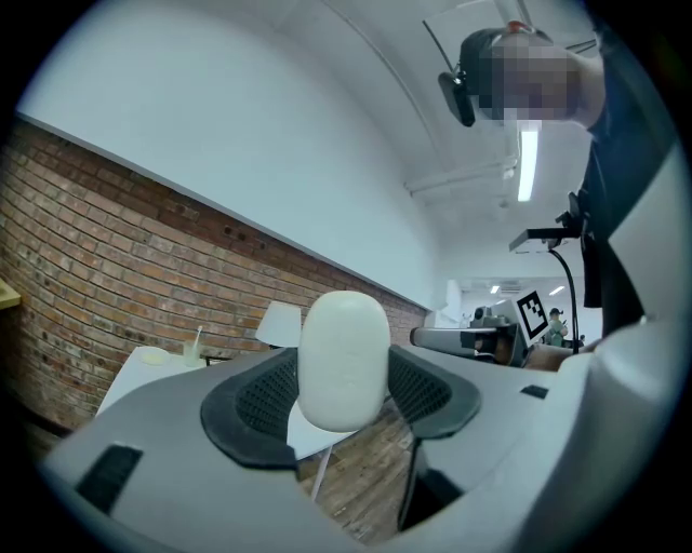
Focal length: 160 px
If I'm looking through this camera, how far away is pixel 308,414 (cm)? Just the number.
8.1
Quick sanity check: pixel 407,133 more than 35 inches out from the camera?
yes
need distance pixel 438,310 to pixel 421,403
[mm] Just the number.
3132
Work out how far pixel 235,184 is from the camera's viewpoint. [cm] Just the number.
56.8
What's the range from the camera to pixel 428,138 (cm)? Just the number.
145.8
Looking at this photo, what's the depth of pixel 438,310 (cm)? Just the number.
264.1
